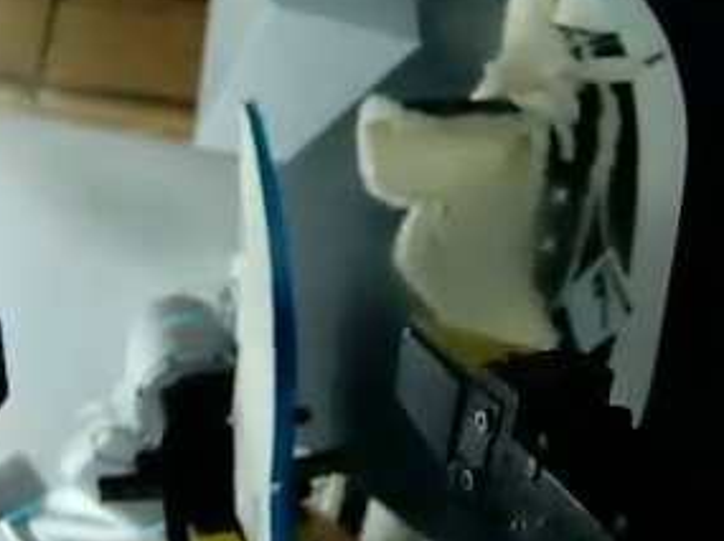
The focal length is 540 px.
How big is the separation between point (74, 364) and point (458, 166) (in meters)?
1.486

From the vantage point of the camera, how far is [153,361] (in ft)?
1.192

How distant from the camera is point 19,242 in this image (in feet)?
4.355

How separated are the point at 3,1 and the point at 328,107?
1.283m

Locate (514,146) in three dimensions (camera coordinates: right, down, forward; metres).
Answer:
(0.075, -0.055, 0.248)

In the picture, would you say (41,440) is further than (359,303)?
Yes

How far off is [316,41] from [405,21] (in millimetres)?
83

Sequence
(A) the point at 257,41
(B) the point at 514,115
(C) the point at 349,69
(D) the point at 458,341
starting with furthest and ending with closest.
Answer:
(C) the point at 349,69, (A) the point at 257,41, (B) the point at 514,115, (D) the point at 458,341

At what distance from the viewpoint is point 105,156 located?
56.08 inches

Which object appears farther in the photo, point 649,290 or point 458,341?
point 649,290

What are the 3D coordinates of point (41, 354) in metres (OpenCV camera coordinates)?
(-0.897, 0.289, 1.367)

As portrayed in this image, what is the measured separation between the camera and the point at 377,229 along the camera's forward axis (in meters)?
0.509

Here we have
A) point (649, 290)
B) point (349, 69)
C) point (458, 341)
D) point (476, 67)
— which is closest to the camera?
point (458, 341)

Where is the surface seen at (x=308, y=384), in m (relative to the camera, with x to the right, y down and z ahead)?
(-0.056, 0.134, 0.621)

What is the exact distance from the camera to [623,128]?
0.210 meters

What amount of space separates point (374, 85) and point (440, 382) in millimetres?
475

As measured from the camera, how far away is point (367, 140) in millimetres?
239

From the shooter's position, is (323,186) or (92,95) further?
(92,95)

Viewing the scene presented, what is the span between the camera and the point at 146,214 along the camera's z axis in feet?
4.878

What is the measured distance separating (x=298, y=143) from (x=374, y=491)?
0.453 meters

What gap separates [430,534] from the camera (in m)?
0.368

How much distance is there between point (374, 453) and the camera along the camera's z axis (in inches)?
18.21

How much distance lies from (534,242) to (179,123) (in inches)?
54.41
